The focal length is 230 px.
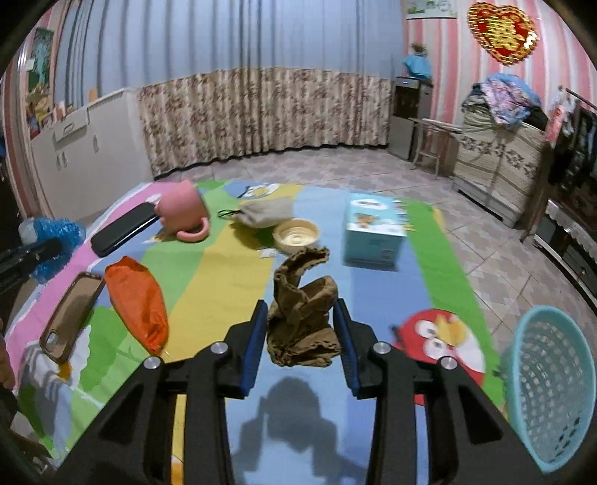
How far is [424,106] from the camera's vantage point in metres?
2.023

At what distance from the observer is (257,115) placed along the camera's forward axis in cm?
203.1

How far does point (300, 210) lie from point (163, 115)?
6.985ft

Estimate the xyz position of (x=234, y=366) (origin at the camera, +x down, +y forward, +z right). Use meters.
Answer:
(0.040, 0.066, -0.022)

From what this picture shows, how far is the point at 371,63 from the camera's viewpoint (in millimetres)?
1999

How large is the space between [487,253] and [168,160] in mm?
2741

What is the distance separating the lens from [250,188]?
45.3 centimetres

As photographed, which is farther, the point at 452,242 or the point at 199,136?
the point at 199,136

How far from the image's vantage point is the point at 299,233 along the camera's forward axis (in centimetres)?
32.7

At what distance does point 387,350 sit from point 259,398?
140mm

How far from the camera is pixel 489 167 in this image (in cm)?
133.0

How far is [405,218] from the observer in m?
0.374

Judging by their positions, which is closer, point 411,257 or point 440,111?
point 411,257

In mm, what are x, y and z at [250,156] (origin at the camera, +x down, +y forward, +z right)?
(-958, 2326, -523)

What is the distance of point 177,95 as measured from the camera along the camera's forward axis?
1.580 m

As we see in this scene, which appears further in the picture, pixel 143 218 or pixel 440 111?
pixel 440 111

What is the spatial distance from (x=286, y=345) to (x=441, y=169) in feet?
8.938

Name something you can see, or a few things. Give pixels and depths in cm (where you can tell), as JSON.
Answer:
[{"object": "phone", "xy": [70, 313]}, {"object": "grey pouch", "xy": [265, 213], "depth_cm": 30.8}, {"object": "crumpled brown paper wad", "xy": [302, 313], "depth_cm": 10.6}, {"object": "turquoise mesh basket", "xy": [552, 384]}, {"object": "mat", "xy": [231, 268], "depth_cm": 27.9}, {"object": "light blue box", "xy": [373, 231], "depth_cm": 26.6}]
